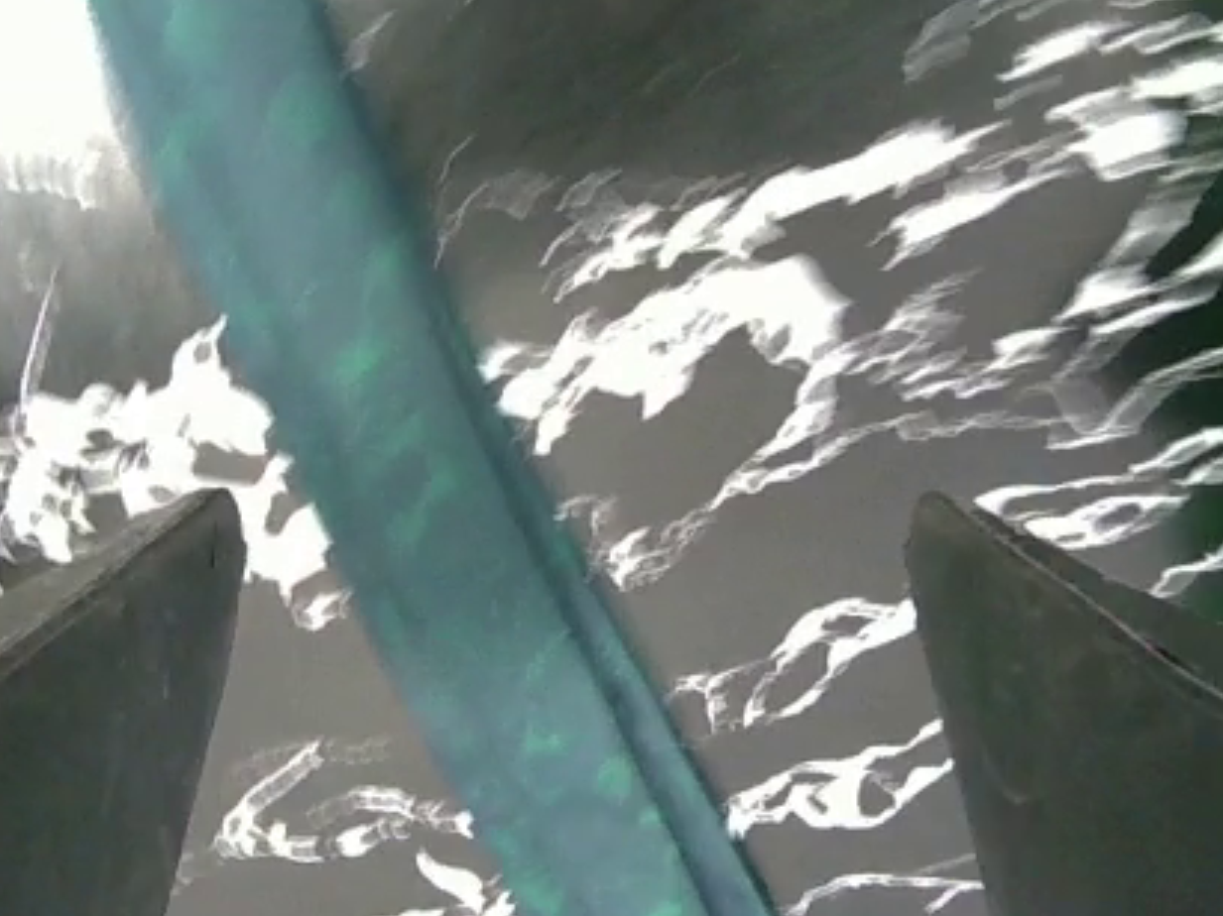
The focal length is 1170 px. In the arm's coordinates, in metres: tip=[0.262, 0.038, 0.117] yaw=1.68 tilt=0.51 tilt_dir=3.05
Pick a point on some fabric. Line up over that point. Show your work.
Fabric: at (293, 221)
Where the gripper would land: (522, 278)
Gap right in the image ≈ -0.047 m
Gap up in the image ≈ 0.014 m
Image right, in the arm's axes = (cos(yaw), sin(yaw)) = (cos(1.68), sin(1.68)) = (-0.109, 0.994)
Image up, in the arm's axes = (-sin(yaw), cos(yaw)) = (-0.994, -0.109)
Move = gap right * image right + gap up * image up = -0.047 * (-0.109, 0.994) + 0.014 * (-0.994, -0.109) = (-0.009, -0.048) m
New position = tip + move = (0.262, 0.038) + (-0.009, -0.048) = (0.253, -0.010) m
Distance to move = sqrt((-0.009)^2 + (-0.048)^2) = 0.049 m
Lined up already (within 0.02 m)? 0.049 >= 0.02, so no
